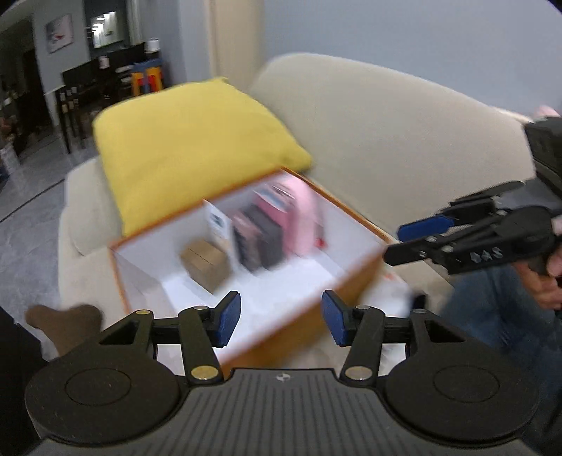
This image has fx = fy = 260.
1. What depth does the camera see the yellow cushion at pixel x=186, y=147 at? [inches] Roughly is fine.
20 inches
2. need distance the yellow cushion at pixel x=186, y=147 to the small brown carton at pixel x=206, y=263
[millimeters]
292 millimeters
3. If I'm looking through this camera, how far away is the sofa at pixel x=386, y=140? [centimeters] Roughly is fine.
45 centimeters
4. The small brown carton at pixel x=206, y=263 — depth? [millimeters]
348 millimeters
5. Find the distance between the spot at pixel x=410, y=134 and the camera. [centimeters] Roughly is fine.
41 centimeters
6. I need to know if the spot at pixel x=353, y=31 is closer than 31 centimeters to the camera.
no
